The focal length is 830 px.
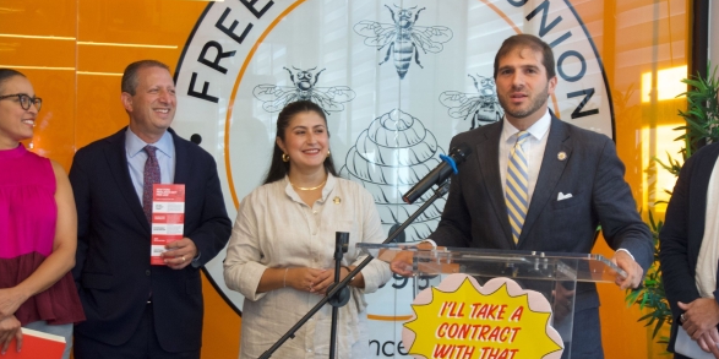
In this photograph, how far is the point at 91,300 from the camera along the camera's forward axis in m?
3.39

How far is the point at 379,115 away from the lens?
449 cm

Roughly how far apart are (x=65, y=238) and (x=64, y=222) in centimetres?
6

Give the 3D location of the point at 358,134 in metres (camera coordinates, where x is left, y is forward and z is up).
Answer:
(0.01, 4.47, 0.24)

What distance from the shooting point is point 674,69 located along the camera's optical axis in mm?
4714

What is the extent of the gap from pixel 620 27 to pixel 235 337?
2.73 m

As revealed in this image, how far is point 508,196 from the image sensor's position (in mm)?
2601

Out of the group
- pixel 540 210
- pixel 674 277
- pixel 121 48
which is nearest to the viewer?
pixel 540 210

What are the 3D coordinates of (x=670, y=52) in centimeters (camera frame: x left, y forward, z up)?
(-177, 472, 72)

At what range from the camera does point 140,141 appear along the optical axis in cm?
353

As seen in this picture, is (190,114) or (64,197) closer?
(64,197)

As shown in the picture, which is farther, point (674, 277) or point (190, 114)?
point (190, 114)

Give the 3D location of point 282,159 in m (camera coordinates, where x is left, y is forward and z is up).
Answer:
(0.31, 3.37, 0.08)

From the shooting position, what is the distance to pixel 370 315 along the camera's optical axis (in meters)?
4.43

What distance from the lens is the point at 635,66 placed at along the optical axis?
4.69m

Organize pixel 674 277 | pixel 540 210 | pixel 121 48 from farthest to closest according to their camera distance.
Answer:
pixel 121 48 > pixel 674 277 > pixel 540 210

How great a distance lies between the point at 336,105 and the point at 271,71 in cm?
39

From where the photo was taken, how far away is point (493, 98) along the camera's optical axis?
459cm

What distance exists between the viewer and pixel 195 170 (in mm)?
3572

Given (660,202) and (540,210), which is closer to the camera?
(540,210)

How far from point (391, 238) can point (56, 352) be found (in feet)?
4.97

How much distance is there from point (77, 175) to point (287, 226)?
958 mm

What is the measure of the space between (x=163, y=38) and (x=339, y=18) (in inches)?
36.6
